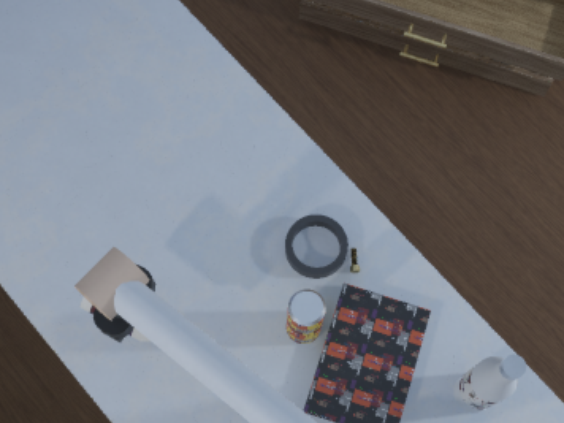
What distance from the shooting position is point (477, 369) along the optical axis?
1.170 meters

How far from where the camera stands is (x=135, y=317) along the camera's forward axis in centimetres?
87.8

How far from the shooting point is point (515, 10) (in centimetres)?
214.0

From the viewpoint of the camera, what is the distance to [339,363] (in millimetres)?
1294

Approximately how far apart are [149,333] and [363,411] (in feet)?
1.644

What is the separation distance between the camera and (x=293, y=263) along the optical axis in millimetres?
1342

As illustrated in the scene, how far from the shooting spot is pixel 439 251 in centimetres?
214.6

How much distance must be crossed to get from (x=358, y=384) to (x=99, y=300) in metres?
0.529

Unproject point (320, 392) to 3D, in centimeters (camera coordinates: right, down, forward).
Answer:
(5.8, 26.8, 127.9)

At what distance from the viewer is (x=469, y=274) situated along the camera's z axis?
2.126 m

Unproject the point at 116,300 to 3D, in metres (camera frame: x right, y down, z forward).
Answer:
(-0.168, 0.091, 0.886)

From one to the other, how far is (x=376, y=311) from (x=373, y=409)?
14.9 cm

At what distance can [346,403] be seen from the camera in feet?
4.181

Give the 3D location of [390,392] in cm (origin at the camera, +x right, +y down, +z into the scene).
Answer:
(16.2, 26.9, 128.1)

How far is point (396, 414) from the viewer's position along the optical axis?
127.0 centimetres
